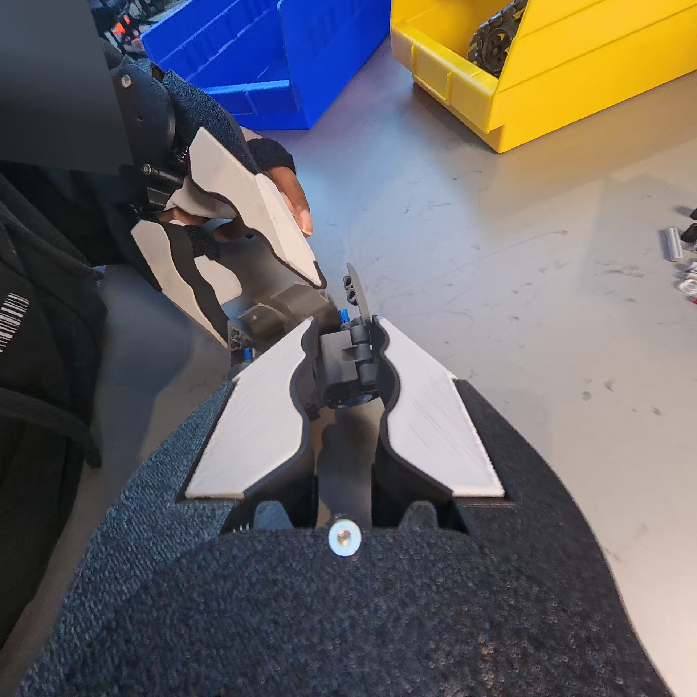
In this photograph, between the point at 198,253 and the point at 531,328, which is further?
the point at 198,253

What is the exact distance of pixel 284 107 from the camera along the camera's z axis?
32.3 cm

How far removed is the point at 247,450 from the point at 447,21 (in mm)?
460

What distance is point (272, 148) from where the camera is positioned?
0.174 m

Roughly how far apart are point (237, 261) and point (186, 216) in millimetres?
71

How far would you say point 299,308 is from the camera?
0.539ft

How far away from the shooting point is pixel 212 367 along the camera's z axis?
218 mm

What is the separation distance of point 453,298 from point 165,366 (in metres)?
0.222

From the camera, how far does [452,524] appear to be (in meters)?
0.064

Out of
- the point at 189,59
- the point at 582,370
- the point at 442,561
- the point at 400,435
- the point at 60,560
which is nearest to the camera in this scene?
the point at 442,561

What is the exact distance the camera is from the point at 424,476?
2.59 inches

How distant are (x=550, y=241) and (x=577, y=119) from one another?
134 millimetres

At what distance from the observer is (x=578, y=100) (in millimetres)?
225

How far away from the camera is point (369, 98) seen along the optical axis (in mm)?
353

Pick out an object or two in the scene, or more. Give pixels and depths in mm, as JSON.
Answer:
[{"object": "model", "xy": [339, 362], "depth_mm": 133}, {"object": "blue bin", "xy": [264, 56], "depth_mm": 464}, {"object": "black wheel", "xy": [494, 41], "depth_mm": 270}, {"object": "yellow bin", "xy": [565, 94], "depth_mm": 218}]

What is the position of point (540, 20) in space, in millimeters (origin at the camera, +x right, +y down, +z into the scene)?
(113, -194, 173)

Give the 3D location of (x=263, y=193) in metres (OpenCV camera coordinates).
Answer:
(-0.044, -0.080, 0.150)

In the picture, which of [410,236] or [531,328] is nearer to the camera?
[531,328]
